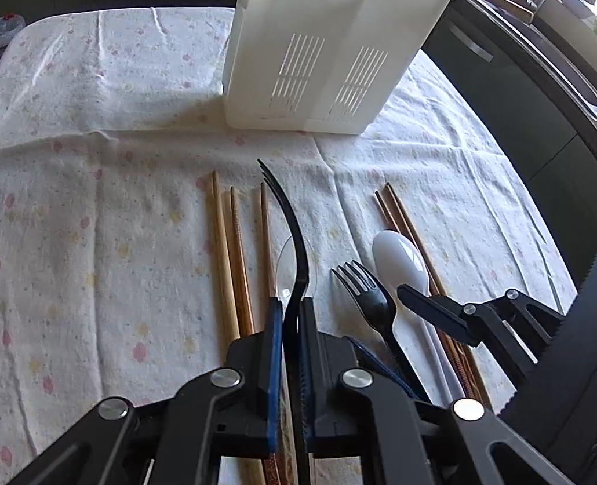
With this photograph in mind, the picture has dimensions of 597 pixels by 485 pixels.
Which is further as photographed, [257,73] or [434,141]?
[434,141]

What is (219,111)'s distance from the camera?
28.4cm

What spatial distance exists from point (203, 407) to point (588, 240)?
76.9 centimetres

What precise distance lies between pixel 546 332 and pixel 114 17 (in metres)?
0.498

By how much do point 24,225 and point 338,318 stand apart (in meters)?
0.219

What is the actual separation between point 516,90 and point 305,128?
569 mm

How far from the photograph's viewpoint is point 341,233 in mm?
261

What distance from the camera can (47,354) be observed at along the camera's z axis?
157 millimetres

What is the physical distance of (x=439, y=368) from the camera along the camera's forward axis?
0.230m

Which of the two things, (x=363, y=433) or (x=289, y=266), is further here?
(x=289, y=266)

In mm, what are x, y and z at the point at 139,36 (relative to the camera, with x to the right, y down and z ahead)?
(-172, -221, 311)

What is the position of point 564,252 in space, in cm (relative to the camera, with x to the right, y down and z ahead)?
(56.1, 3.1, 59.9)

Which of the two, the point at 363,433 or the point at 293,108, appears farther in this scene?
the point at 293,108

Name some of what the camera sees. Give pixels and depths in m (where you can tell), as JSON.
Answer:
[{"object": "black fork", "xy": [298, 248]}, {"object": "flower-print cloth", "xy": [88, 202], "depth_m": 0.209}]

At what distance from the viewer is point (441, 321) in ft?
0.632

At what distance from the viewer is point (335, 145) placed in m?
0.308

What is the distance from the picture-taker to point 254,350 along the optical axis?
94 mm

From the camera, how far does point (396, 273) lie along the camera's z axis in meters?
0.246
